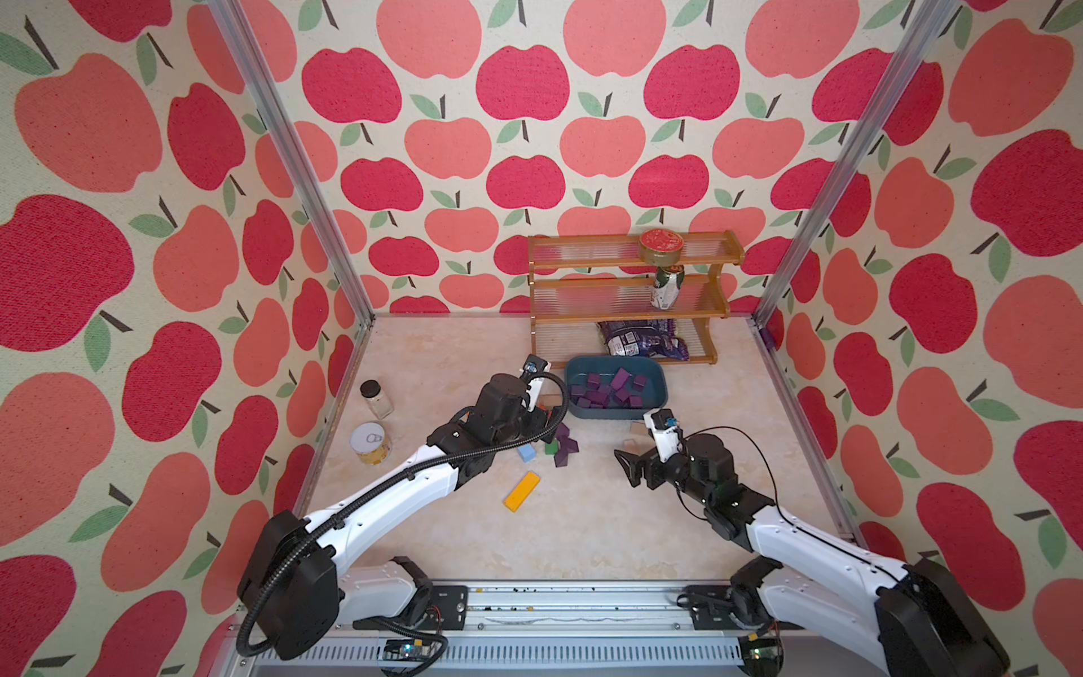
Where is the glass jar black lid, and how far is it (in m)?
(371, 390), 0.944 m
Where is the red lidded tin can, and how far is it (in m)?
(663, 247), 0.905 m
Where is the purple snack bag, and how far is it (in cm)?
(621, 338), 108.6 cm
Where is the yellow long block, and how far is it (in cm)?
(527, 484), 90.3 cm
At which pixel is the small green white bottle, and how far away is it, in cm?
(668, 282), 96.0 cm
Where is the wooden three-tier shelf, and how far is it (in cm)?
(591, 297), 121.1 cm
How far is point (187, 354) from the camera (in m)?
0.638
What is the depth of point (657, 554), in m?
0.818
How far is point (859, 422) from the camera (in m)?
0.882
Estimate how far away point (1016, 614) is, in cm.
59.1
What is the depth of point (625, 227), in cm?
106.5
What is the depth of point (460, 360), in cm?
112.9
